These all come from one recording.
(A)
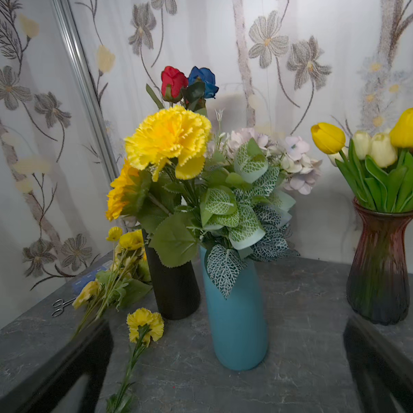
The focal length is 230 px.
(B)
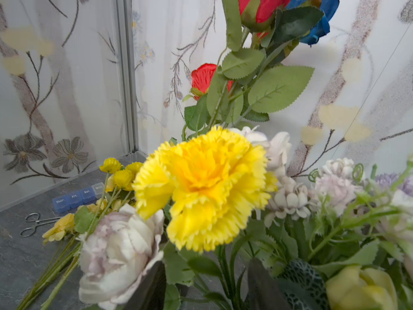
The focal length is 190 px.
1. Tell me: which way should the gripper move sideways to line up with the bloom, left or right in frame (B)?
Left.
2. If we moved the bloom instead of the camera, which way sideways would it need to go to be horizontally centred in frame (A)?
Left.
